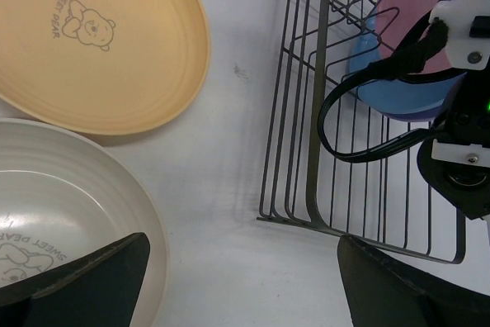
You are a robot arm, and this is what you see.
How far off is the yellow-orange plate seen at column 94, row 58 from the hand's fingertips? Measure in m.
0.218 meters

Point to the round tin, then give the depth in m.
I can't answer that: there isn't a round tin in the photo.

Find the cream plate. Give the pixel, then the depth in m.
column 68, row 206, 0.240 meters

